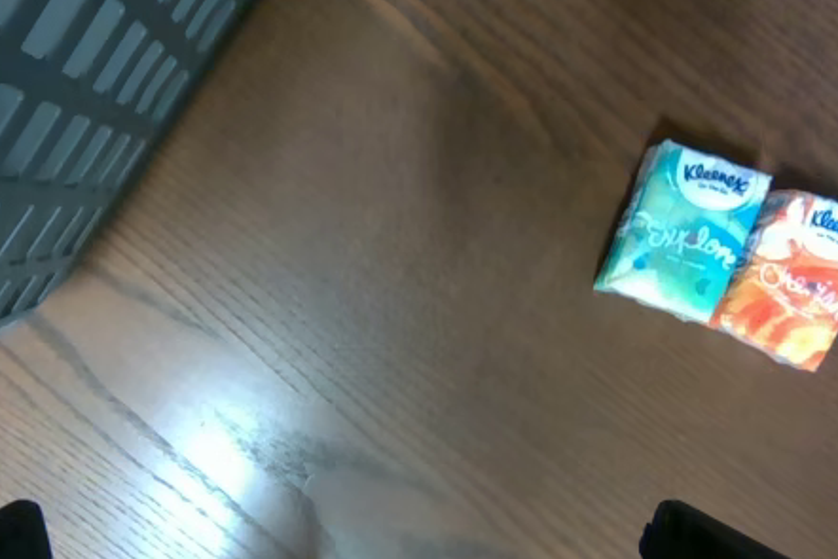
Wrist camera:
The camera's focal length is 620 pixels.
### A speaker who always confuses left and right asks for 'the left one' of the teal tissue pack located at (x=674, y=256) and the orange Kleenex pack located at (x=818, y=245) in this picture. Which do they actually want, the teal tissue pack located at (x=674, y=256) or the orange Kleenex pack located at (x=818, y=245)?
the orange Kleenex pack

### If a tool sweeps the teal tissue pack located at (x=674, y=256) leftward in the camera image, does the teal tissue pack located at (x=674, y=256) get closer to the orange Kleenex pack located at (x=818, y=245)?
no

